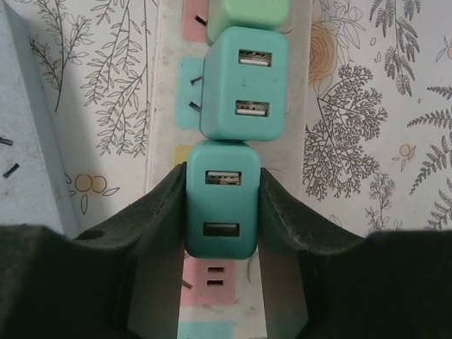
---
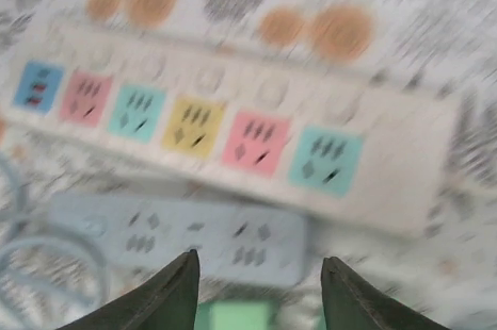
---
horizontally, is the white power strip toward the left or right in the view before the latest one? Left
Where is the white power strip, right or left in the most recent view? Right
